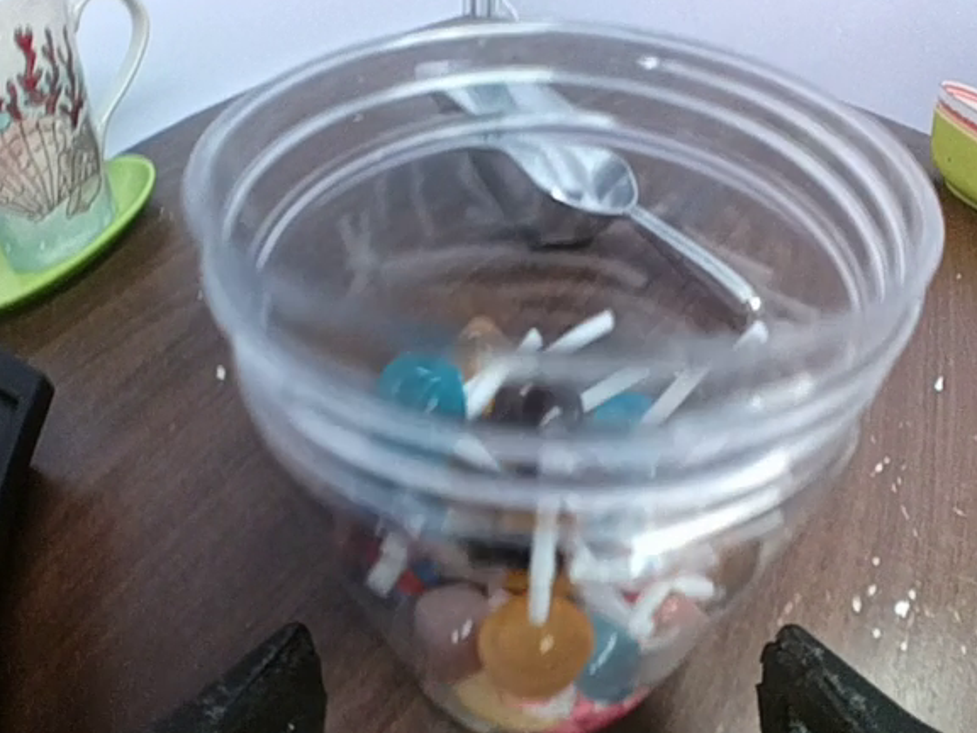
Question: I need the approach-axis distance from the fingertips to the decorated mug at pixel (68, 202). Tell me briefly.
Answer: 16.2 cm or so.

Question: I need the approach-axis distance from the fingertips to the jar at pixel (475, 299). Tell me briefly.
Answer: 14.3 cm or so.

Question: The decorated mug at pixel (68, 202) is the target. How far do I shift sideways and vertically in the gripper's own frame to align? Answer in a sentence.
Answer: Move the gripper 23.8 cm to the left and 7.5 cm up.

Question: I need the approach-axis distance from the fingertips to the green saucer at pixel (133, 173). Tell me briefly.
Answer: 22.4 cm or so.

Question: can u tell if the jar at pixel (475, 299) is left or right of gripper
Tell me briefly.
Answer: The jar at pixel (475, 299)? left.

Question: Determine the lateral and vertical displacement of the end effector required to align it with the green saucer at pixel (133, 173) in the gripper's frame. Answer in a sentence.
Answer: The alignment correction needed for the green saucer at pixel (133, 173) in the end effector's frame is 24.2 cm to the left and 8.2 cm up.

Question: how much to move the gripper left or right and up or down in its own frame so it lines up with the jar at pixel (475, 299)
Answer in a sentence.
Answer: The alignment correction needed for the jar at pixel (475, 299) in gripper coordinates is 2.6 cm to the left and 2.2 cm up.

